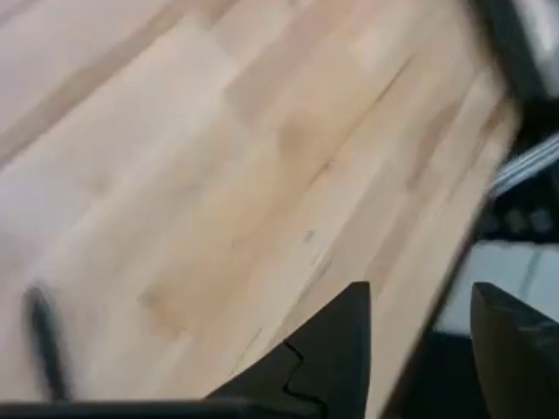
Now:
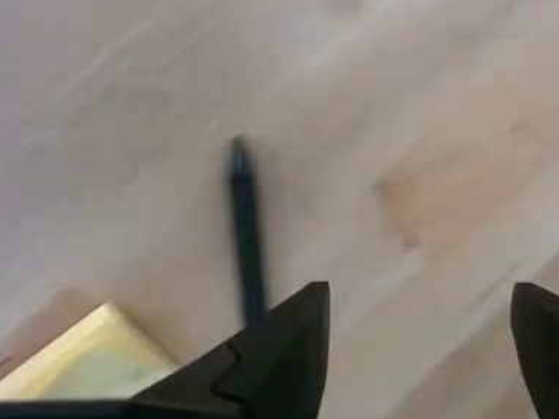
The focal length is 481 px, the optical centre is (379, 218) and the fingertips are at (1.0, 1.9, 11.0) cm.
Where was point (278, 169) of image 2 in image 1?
[69, 301]
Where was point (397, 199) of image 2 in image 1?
[158, 304]
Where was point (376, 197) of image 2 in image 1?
[141, 306]
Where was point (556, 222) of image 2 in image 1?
[280, 294]
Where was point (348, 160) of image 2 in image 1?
[117, 285]
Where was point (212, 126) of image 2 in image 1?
[12, 282]
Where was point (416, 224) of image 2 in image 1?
[177, 318]
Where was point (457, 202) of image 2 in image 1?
[204, 296]
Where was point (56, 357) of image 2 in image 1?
out of view
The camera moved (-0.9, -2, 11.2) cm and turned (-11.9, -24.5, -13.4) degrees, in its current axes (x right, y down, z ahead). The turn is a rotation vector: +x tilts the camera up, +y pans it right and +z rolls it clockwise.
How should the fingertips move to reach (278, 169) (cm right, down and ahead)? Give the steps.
In image 1: (69, 301)
Lens distortion: small, but the point shifts too little to triangulate reliably
Depth: about 15.8 cm
Right of the camera = (x - centre x) * depth / focal length = (278 - 379) * 15.8 / 481 = -3.3 cm
Down from the camera = (y - centre y) * depth / focal length = (169 - 218) * 15.8 / 481 = -1.6 cm
Offset = (right, down, depth) - fingertips = (-3.3, -1.6, 15.8) - (1.0, 1.9, 11.0) = (-4.3, -3.5, 4.8) cm
Would closing now pinch that exact spot? no
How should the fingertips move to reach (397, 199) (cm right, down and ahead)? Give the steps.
In image 1: (158, 304)
Lens distortion: small
Without the rotation = (158, 304) rotated by (11.9, 24.5, 13.4) degrees = (376, 174)
Disparity in y = 174 - 199 = -25 px
Pixels from centre = 174 - 218 = -44 px
Depth = (focal length * move down - pixels from centre * move ahead) / disparity = (481 * (-2) - (-44) * 11.2) / (-25) = (-962 - (-492.8)) / (-25) = -469.2 / (-25) = 18.8 cm
Right of the camera = (x - centre x) * depth / focal length = (397 - 379) * 18.8 / 481 = 0.7 cm
Down from the camera = (y - centre y) * depth / focal length = (199 - 218) * 18.8 / 481 = -0.7 cm
Offset = (right, down, depth) - fingertips = (0.7, -0.7, 18.8) - (1.0, 1.9, 11.0) = (-0.3, -2.6, 7.8) cm
Would closing now pinch that exact spot? no
